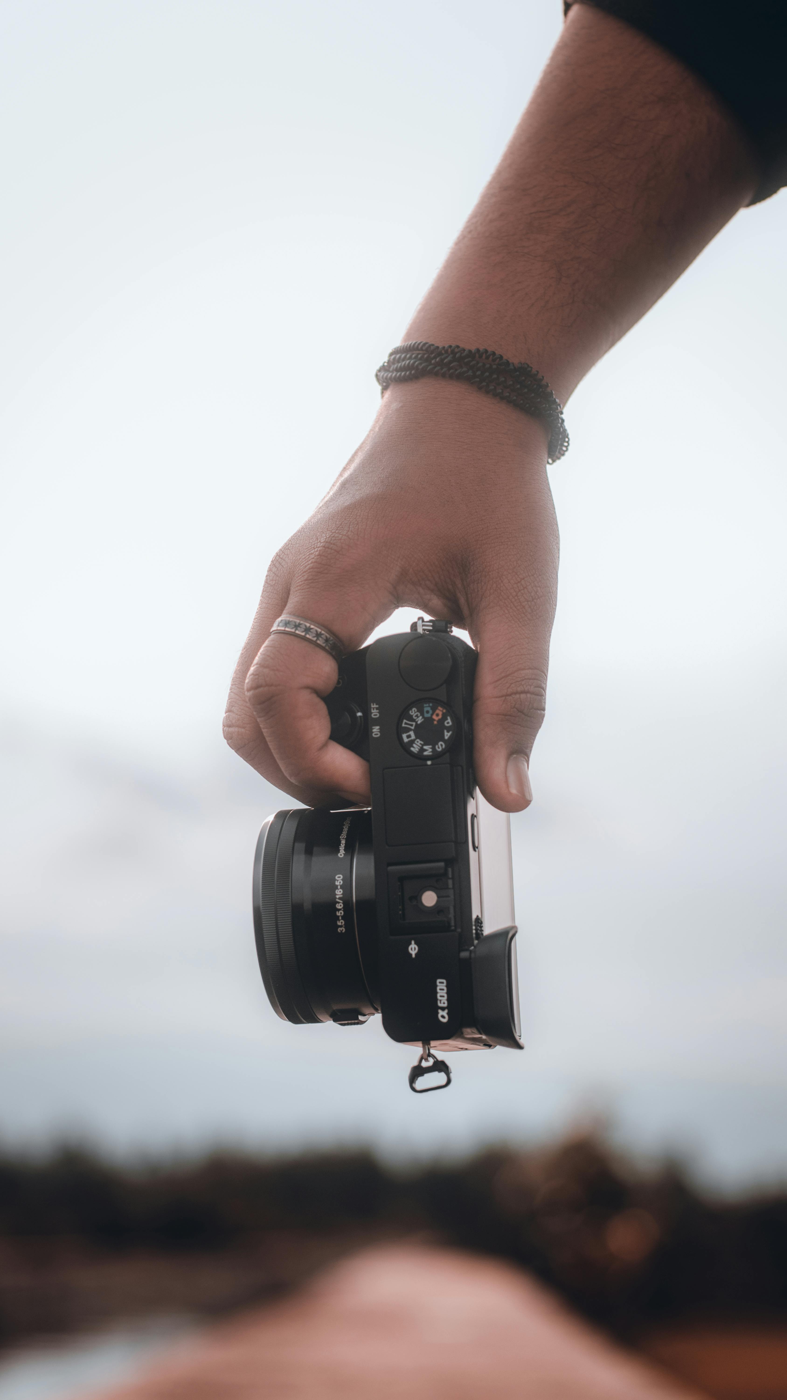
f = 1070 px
What is the distance between the camera and the camera lens?
A) 15 centimetres
B) 7 centimetres
C) 34 centimetres
Answer: C)
What is the distance between the camera lens at x=315, y=914 and the black camera at x=396, y=865, measured point to point?
A) 2 centimetres
B) 4 centimetres
Answer: B)
Work out how far the spot at pixel x=508, y=504 is from the camera's viewpoint.
A) 28 centimetres
B) 11 centimetres
C) 45 centimetres
D) 18 centimetres
Answer: A)
